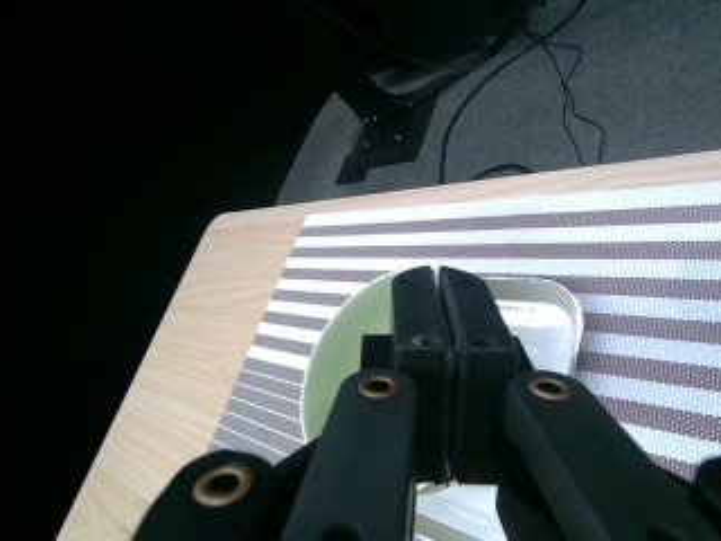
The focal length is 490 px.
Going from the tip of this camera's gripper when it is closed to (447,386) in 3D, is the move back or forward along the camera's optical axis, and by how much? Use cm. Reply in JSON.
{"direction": "back", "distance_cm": 3.2}

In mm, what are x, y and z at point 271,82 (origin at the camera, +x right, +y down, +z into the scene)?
(-261, -553, 1450)

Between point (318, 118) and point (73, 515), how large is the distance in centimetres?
147.8

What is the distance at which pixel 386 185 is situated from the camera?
159.2 centimetres

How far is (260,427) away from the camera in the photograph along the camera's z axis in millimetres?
392

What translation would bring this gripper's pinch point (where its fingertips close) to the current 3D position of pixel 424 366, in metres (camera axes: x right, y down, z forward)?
(-0.004, 0.007, -0.032)

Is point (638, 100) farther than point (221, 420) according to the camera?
Yes

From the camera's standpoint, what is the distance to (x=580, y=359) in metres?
0.26

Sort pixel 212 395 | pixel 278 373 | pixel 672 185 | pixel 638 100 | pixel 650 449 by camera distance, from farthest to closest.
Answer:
pixel 638 100 → pixel 212 395 → pixel 278 373 → pixel 672 185 → pixel 650 449

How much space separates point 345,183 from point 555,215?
1453 mm

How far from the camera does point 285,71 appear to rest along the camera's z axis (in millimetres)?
1488

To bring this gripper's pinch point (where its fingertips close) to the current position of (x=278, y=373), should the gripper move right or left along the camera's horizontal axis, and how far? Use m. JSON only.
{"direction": "left", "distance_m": 0.082}

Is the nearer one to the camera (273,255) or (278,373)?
(278,373)

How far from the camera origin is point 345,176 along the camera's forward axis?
1.74 m

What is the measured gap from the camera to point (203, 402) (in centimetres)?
45.7

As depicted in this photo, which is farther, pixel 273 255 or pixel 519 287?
pixel 273 255

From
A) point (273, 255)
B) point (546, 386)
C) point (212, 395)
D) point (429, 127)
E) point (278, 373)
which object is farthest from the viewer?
point (429, 127)

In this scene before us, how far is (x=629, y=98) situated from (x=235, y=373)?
1160mm

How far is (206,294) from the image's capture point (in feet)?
1.80

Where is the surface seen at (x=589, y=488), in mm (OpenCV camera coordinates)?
(25, 24, 51)

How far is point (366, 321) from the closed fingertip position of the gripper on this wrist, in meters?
0.19

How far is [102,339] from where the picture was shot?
1.10 meters

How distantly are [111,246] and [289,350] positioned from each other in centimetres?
86.8

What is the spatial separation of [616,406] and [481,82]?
147.6 centimetres

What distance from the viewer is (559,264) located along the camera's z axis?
290 mm

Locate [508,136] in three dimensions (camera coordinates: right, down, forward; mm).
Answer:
(413, -375, 1350)

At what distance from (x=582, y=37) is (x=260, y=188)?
3.314 ft
